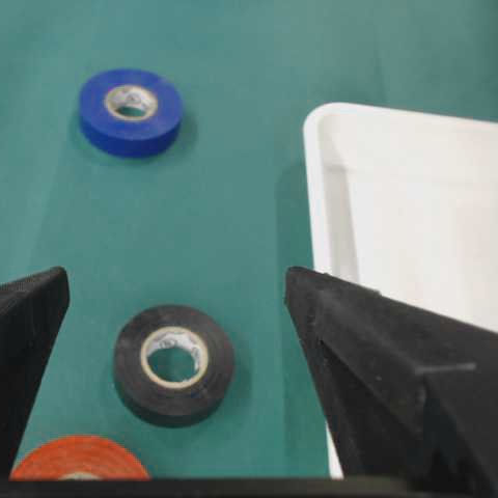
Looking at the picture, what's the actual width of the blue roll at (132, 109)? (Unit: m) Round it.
0.07 m

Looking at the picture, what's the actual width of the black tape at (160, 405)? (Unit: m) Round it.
0.06 m

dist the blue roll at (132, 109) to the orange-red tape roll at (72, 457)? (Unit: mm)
259 mm

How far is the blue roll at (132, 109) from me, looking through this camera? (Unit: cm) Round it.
48 cm

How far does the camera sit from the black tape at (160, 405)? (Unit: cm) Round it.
35 cm

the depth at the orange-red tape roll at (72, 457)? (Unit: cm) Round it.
32 cm

